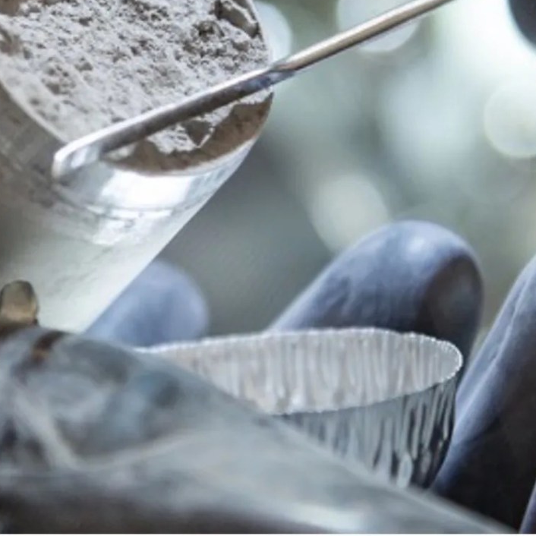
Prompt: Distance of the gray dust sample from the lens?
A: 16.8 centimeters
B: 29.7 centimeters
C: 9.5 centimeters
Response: B

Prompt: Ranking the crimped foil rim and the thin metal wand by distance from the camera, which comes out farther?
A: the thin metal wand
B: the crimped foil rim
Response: B

